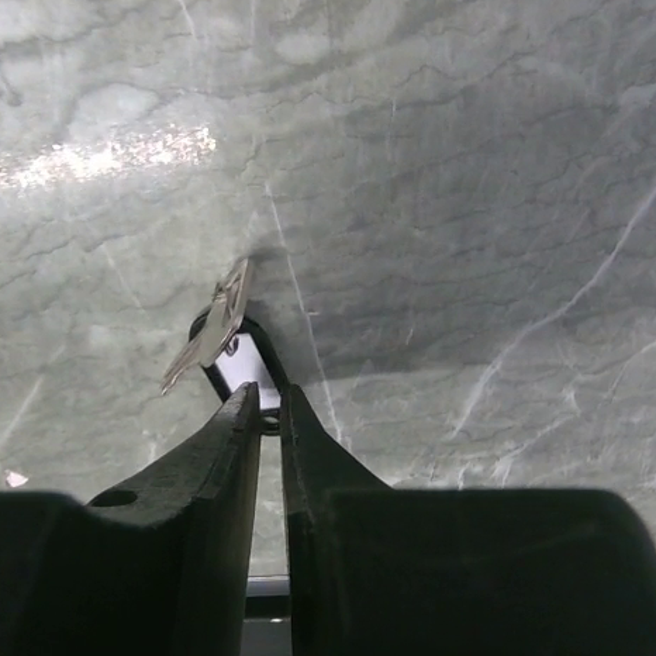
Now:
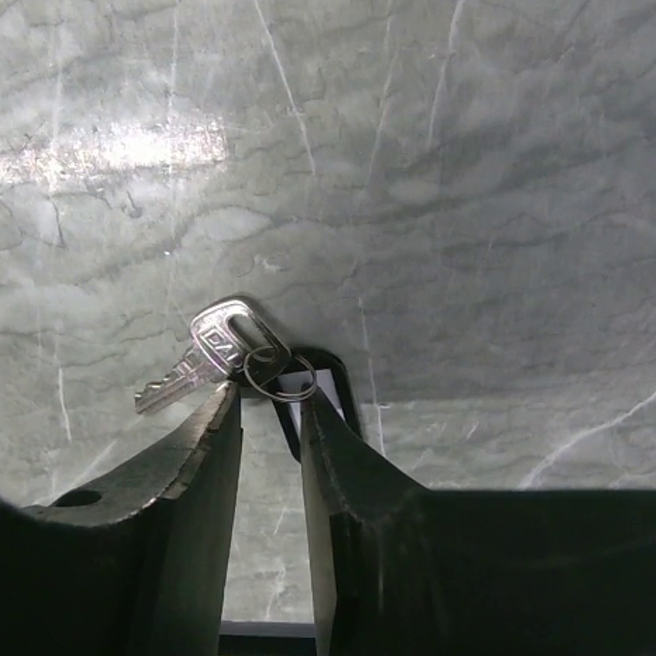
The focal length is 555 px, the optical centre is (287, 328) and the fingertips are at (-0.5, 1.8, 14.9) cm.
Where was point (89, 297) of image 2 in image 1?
out of view
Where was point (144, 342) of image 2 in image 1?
[51, 256]
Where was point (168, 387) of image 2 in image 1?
[85, 308]
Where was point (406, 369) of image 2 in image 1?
[328, 266]
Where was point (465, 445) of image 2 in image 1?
[405, 353]
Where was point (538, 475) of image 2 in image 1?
[487, 383]
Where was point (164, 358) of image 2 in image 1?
[74, 273]
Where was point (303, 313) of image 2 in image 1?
[210, 206]
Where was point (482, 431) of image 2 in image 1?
[420, 335]
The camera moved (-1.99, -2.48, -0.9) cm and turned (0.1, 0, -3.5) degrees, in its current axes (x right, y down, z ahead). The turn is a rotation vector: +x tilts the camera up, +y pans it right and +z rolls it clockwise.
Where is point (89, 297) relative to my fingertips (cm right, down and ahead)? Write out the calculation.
In image 1: out of view, so can't triangulate
Depth ~ 13.8 cm
Right of the camera = (x - centre x) * depth / focal length = (89 - 287) * 13.8 / 555 = -4.9 cm
Down from the camera = (y - centre y) * depth / focal length = (297 - 328) * 13.8 / 555 = -0.8 cm
From the fingertips = (right, down, depth) - fingertips = (-4.9, -0.8, 13.8) - (-0.5, 1.8, 14.9) = (-4.4, -2.6, -1.1) cm
Is that point where the fingertips would close? no
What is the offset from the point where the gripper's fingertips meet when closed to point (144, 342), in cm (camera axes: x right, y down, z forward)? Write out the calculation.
In image 1: (51, 256)
Lens distortion: small
Corrected for the turn = (51, 256) rotated by (-0.1, 0, 3.5) degrees = (56, 243)
Parallax in y = 243 - 342 = -99 px
Pixels from centre = 243 - 328 = -85 px
Depth = (focal length * move down - pixels from centre * move ahead) / parallax = (555 * (-2.48) - (-85) * (-0.9)) / (-99) = (-1376.4 - 76.5) / (-99) = -1452.9 / (-99) = 14.7 cm
Right of the camera = (x - centre x) * depth / focal length = (144 - 287) * 14.7 / 555 = -3.8 cm
Down from the camera = (y - centre y) * depth / focal length = (342 - 328) * 14.7 / 555 = 0.4 cm
From the fingertips = (right, down, depth) - fingertips = (-3.8, 0.4, 14.7) - (-0.5, 1.8, 14.9) = (-3.3, -1.4, -0.2) cm
Is that point where the fingertips would close? maybe
